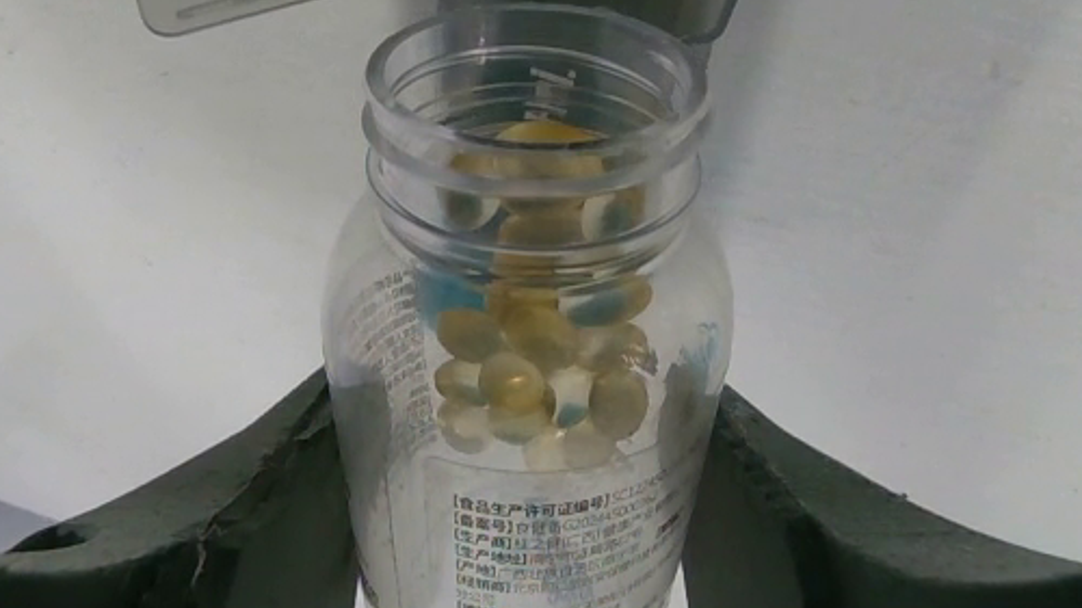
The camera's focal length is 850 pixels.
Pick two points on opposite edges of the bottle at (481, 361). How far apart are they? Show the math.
Real size ~ 4.9 cm
Edges: (327, 361), (726, 361)
Size in pixels = 726 - 327 = 399 px
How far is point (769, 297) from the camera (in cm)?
18.7
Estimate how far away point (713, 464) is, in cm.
10.8
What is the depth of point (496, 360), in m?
0.09
